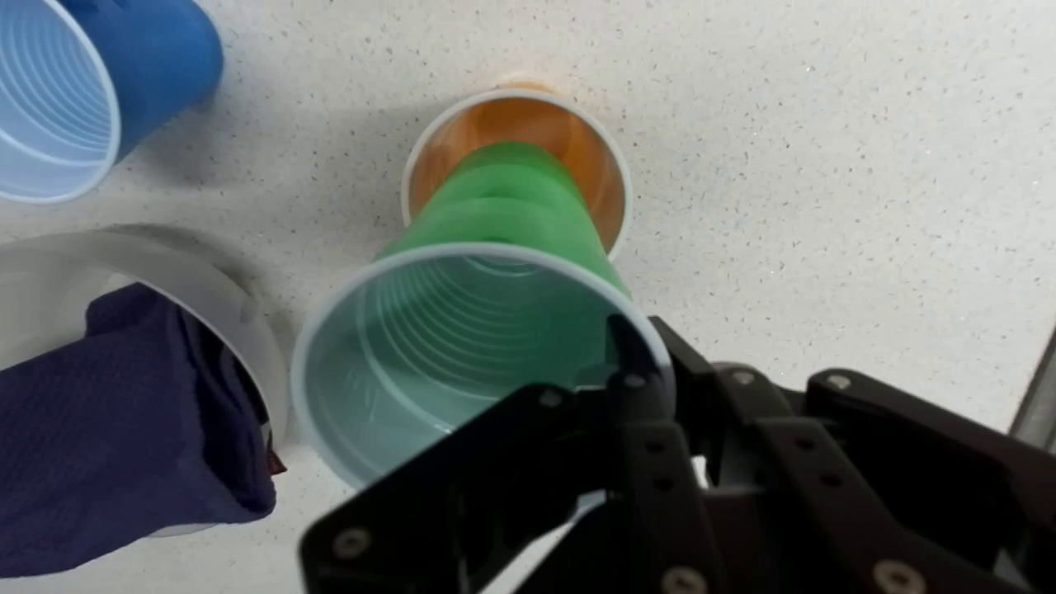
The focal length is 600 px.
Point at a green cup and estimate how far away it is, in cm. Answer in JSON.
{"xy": [467, 318], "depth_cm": 21.8}
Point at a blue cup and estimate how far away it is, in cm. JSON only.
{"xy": [111, 63], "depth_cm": 22.7}
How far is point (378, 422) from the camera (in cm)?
16.7
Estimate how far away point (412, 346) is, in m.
0.19
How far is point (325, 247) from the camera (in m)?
0.39
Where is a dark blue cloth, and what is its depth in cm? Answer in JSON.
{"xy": [134, 454], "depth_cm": 35.5}
